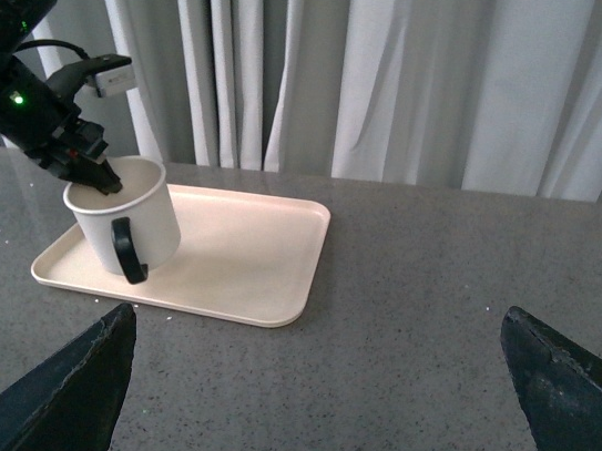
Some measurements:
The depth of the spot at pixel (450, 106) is 60.6 cm.
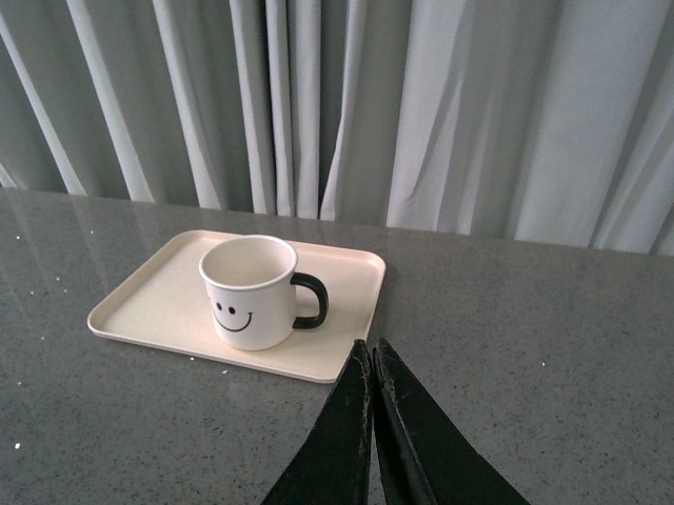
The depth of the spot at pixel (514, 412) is 36.7 cm.
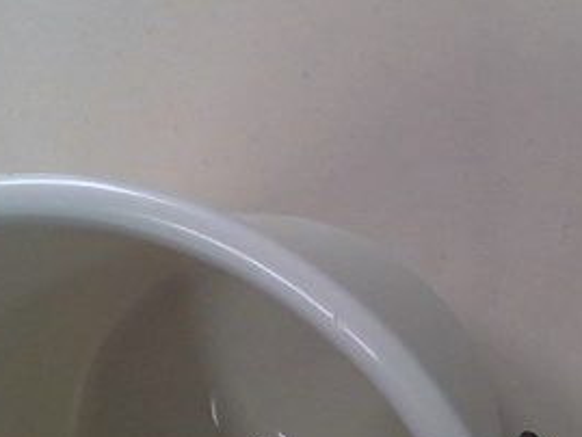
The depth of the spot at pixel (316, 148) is 18.0 cm.
